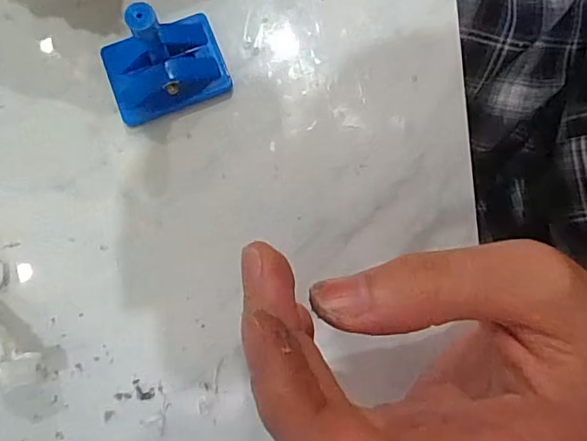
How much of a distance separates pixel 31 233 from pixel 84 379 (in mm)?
56

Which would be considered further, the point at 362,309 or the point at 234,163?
the point at 234,163

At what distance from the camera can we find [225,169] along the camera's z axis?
0.195 meters

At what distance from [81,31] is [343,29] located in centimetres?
10.7

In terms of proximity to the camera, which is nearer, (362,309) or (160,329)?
(362,309)

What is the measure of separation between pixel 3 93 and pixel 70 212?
57 mm

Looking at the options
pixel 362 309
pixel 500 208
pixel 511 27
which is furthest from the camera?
pixel 500 208

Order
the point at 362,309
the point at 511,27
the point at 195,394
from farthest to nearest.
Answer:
the point at 511,27
the point at 195,394
the point at 362,309

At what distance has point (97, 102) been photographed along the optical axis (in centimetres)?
19.5

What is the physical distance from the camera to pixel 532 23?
0.347 meters

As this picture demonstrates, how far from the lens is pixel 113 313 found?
187 mm

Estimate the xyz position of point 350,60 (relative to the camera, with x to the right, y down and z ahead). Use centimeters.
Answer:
(2.3, -6.5, 20.3)

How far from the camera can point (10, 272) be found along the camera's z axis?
18.6 centimetres

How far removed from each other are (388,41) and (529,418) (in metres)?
0.146

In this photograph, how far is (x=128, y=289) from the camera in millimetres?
188

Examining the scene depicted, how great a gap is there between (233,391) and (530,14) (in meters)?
0.314

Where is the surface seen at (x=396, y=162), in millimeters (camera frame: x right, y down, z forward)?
(39, -23, 199)

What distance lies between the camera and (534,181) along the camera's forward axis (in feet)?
1.346

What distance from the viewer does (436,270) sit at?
5.02 inches

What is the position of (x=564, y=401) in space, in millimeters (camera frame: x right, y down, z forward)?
(57, 38, 117)

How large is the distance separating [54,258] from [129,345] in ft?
0.140

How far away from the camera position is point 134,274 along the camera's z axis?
0.189 metres

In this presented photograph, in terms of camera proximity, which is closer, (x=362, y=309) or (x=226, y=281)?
(x=362, y=309)
